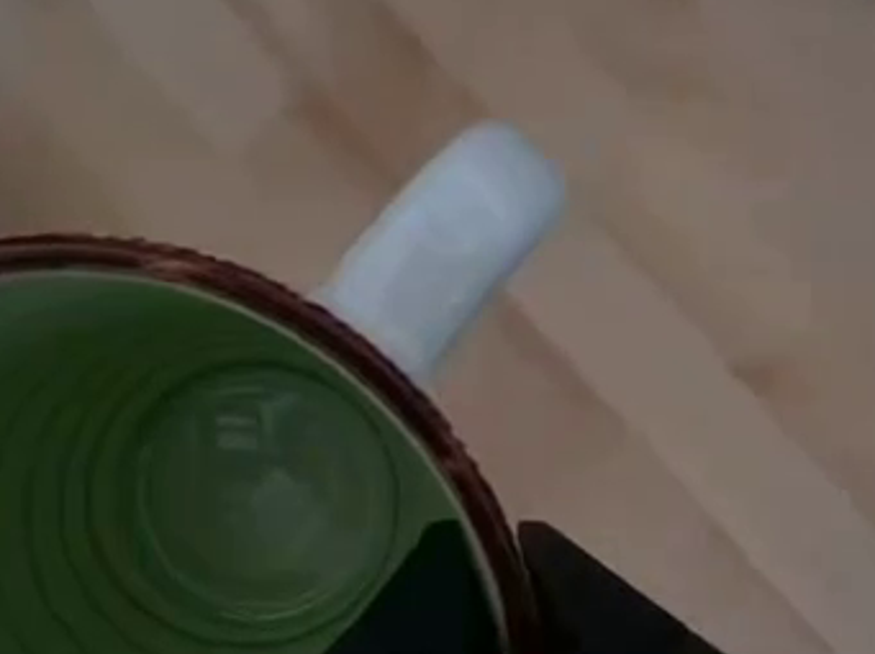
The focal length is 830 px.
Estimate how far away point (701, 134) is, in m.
0.346
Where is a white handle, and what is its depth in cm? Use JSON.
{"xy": [452, 237], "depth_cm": 9.5}
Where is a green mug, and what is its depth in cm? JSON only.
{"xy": [52, 488], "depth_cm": 13.2}
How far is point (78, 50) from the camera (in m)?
0.365
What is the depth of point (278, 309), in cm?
8.1
